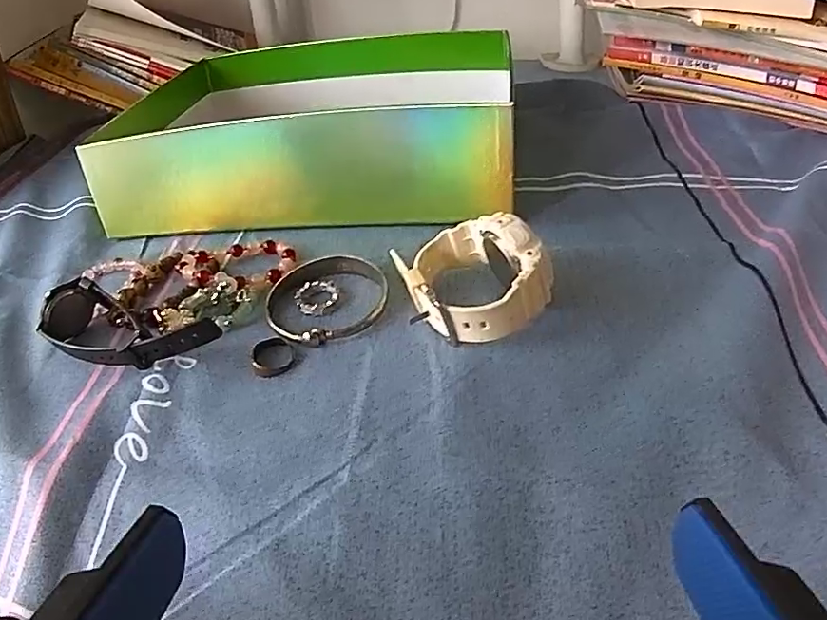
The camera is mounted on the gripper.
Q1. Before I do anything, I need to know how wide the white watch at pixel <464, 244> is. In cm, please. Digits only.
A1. 6.2

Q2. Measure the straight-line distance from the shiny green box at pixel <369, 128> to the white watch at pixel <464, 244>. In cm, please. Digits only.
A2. 8.2

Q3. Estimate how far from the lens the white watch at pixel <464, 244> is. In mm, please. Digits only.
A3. 281

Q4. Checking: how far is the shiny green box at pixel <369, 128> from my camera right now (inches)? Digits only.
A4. 11.5

